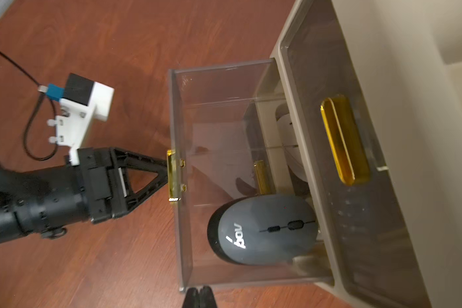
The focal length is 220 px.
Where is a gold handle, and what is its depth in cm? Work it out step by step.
Position in the image: (349, 156)
Endpoints: (332, 97), (357, 184)
Size in the image = √((357 - 332)² + (184 - 97)²) = 91 px
Real size ≈ 5.2 cm
Depth = focal length × real size / size in the image = 220 × 5.2 / 91 = 12.6 cm
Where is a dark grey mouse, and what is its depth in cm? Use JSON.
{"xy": [263, 230], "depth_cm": 20.4}
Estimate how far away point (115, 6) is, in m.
0.380
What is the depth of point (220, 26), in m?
0.381
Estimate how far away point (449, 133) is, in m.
0.083
